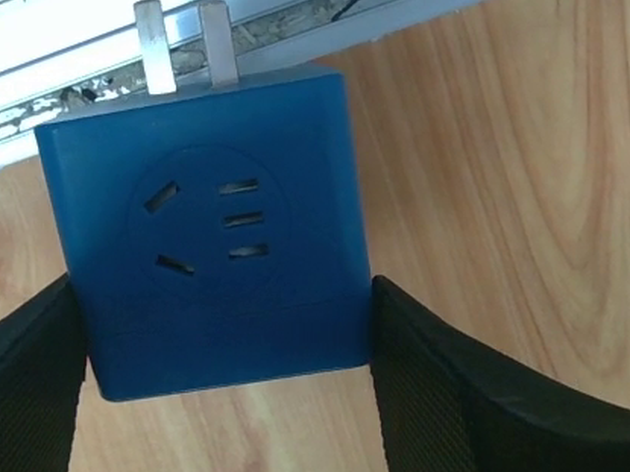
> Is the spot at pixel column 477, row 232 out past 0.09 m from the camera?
yes
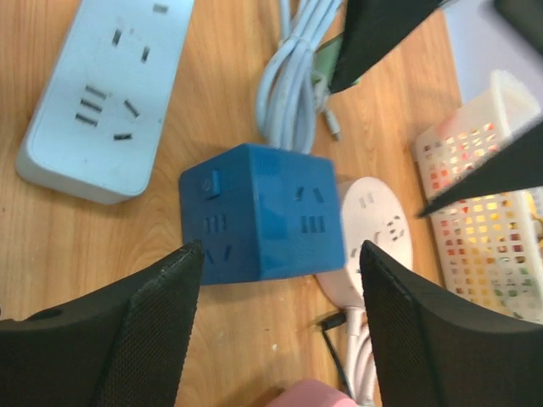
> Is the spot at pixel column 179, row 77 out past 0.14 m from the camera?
yes
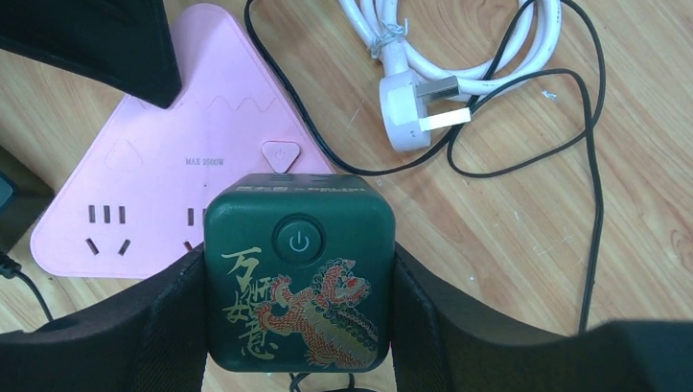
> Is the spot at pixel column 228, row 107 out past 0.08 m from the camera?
yes
